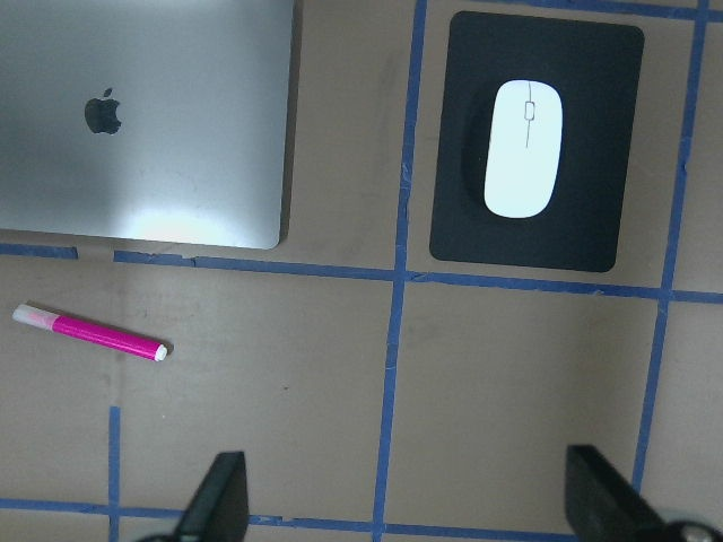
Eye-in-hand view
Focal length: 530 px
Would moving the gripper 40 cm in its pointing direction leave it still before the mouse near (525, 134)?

no

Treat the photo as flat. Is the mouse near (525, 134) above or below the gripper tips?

above

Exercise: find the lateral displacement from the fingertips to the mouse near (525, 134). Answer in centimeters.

right: 11.8 cm

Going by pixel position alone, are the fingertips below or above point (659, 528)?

above

